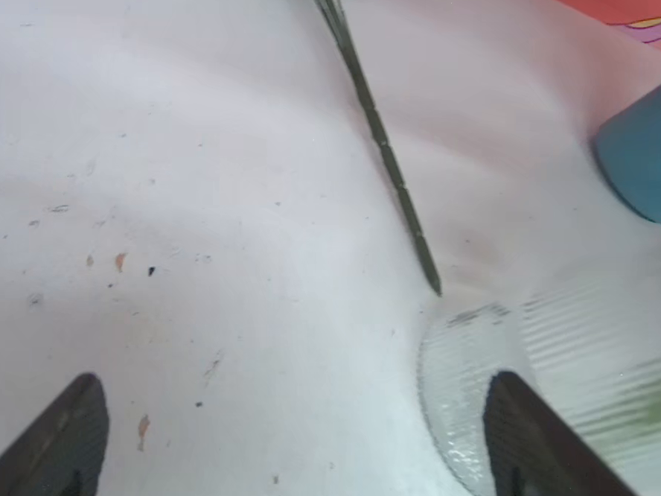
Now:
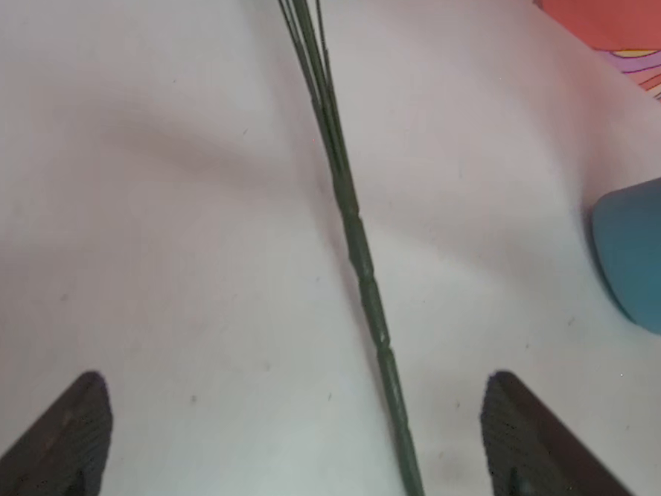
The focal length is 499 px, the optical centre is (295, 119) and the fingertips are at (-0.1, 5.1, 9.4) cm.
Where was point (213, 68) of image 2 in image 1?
[271, 35]
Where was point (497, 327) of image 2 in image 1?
[503, 200]
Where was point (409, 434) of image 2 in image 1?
[425, 241]
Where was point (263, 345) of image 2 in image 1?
[316, 182]
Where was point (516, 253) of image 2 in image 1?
[520, 157]
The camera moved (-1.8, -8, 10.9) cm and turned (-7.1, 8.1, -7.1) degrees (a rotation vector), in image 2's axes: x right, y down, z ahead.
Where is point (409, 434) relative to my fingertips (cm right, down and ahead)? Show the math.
In image 1: (425, 241)
Lens distortion: small
Without the rotation = (425, 241) rotated by (7.1, -8.1, 7.1) degrees = (338, 185)
Shift in y = 185 − 434 = -249 px
Pixels from centre = 185 − 119 = 66 px
Depth = (focal length × move down − pixels from centre × move ahead) / shift = (499 × (-8) − 66 × 10.9) / (-249) = (-3992 − 719.4) / (-249) = -4711.4 / (-249) = 18.9 cm
Right of the camera ≈ 4.3 cm
Down from the camera ≈ 11.2 cm
Offset = (right, down, depth) − fingertips = (4.3, 11.2, 18.9) − (-0.1, 5.1, 9.4) = (4.4, 6.1, 9.5) cm
If I closed now, would that point be between the fingertips? no
